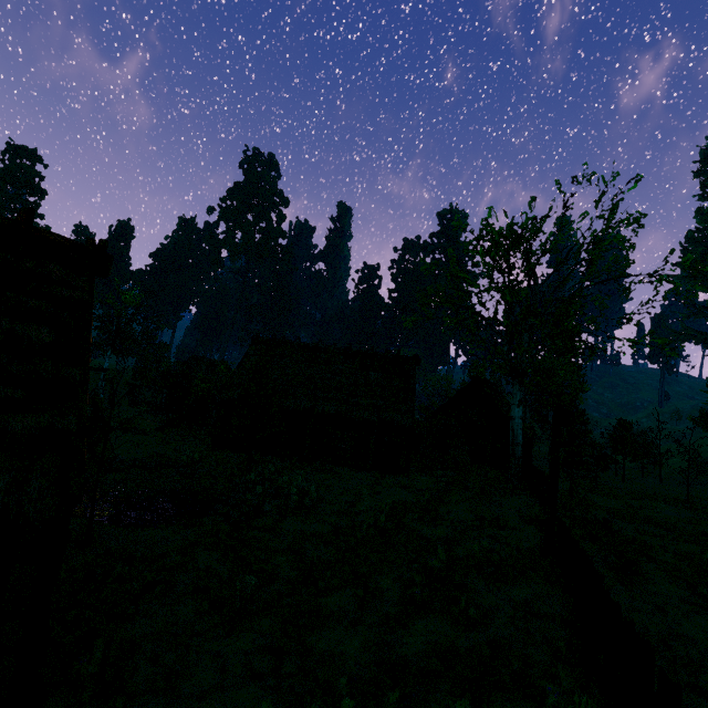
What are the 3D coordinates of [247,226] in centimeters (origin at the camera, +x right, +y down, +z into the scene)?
(-2177, -2606, 7219)

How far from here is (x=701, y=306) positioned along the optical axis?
219 ft

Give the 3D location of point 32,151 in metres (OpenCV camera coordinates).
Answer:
(-50.75, -32.06, 55.91)

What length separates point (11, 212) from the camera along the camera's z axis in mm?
56156

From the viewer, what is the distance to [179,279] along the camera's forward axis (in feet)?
253

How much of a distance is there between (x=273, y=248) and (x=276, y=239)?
2.07 metres

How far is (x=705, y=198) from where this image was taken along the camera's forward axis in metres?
65.2

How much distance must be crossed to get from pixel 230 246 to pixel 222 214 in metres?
8.15

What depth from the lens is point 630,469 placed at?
5078cm

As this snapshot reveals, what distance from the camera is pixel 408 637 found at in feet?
21.2

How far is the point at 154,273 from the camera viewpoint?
70438 mm

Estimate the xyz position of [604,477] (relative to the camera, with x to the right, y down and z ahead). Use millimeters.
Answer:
(26211, 12903, 37031)

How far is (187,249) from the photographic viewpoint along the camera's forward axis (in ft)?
258

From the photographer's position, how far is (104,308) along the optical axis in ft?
243
